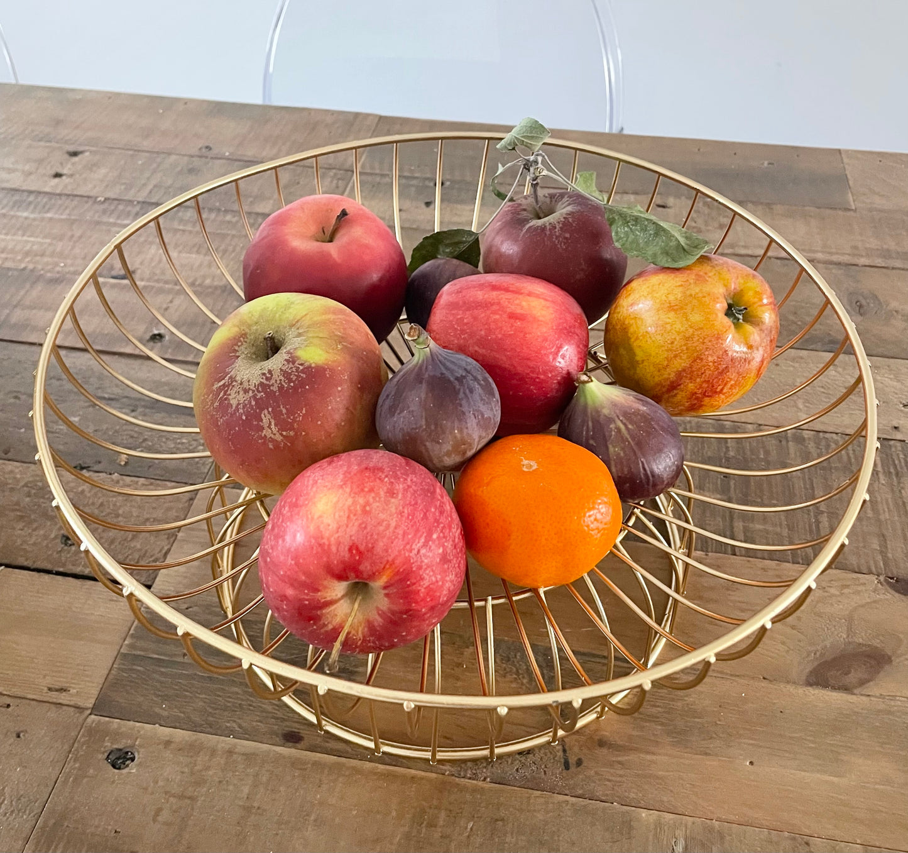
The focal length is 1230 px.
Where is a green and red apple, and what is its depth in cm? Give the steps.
Location: (287, 388)
Edges: (216, 461), (356, 315)
Span in pixels = √((356 − 216)² + (461 − 315)²) = 202 px
Real span ≈ 7.8 cm
Distance from the camera = focal length × real span / span in pixels = 1230 × 7.8 / 202 = 47.5 cm
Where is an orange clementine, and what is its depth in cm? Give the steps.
Location: (538, 509)
Edges: (456, 487), (618, 530)
Span in pixels = √((618 − 456)² + (530 − 487)²) = 168 px
Real span ≈ 6.1 cm
Distance from the camera = focal length × real span / span in pixels = 1230 × 6.1 / 168 = 44.7 cm
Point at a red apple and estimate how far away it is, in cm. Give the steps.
Location: (362, 553)
Edges: (268, 602), (453, 504)
Span in pixels = √((453 − 268)² + (602 − 504)²) = 209 px
Real span ≈ 7.4 cm
Distance from the camera = focal length × real span / span in pixels = 1230 × 7.4 / 209 = 43.6 cm
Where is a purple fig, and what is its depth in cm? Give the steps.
Location: (437, 406)
Edges: (418, 326), (444, 469)
Span in pixels = √((444 − 418)² + (469 − 326)²) = 145 px
Real span ≈ 5.4 cm
Distance from the camera = focal length × real span / span in pixels = 1230 × 5.4 / 145 = 45.8 cm
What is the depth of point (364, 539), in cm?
42.4
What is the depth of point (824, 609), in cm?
54.5
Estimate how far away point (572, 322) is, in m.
0.509
